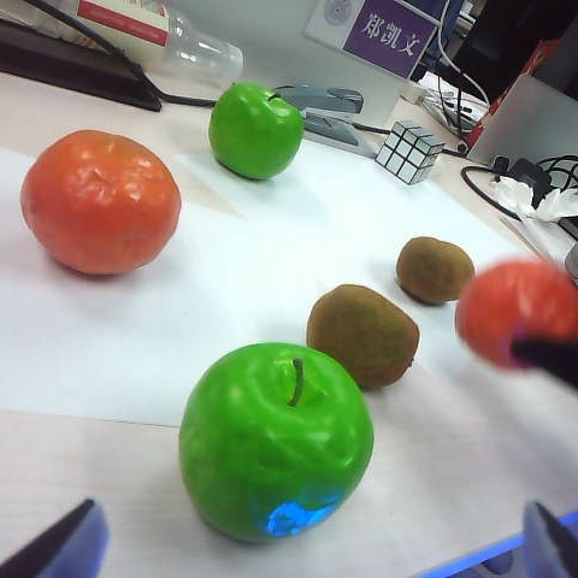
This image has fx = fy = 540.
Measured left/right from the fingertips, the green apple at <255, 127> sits 8.6 cm to the left.
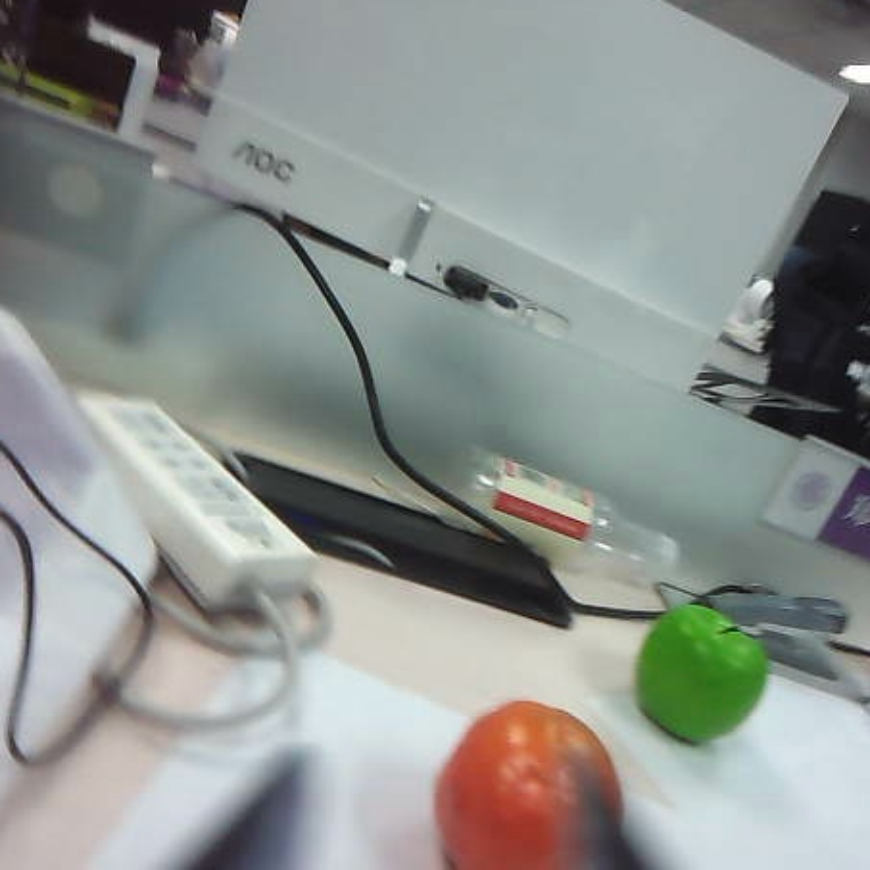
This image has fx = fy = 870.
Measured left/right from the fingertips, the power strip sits 14.6 cm to the left.
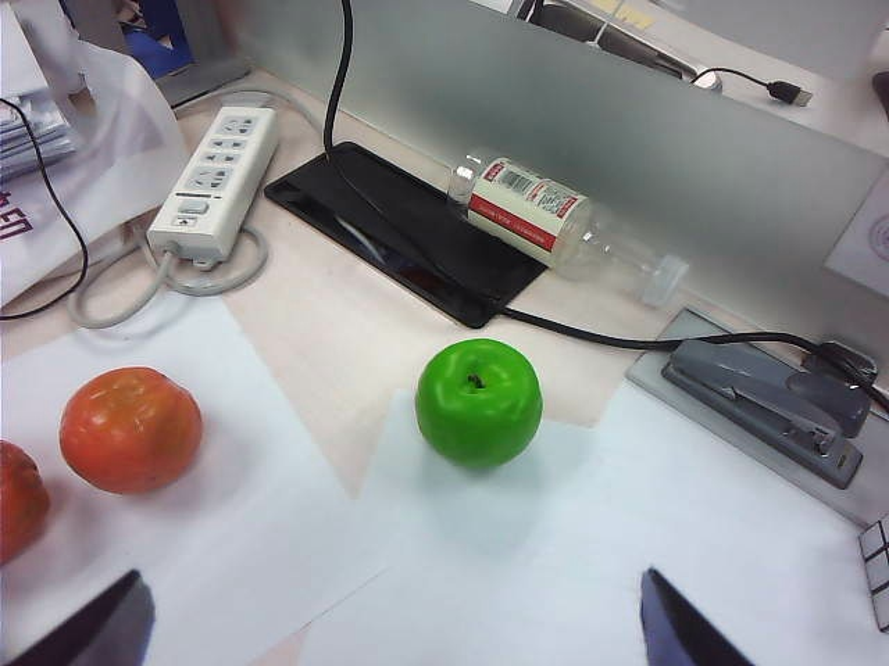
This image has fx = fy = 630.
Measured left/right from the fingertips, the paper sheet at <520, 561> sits 4.6 cm to the right.
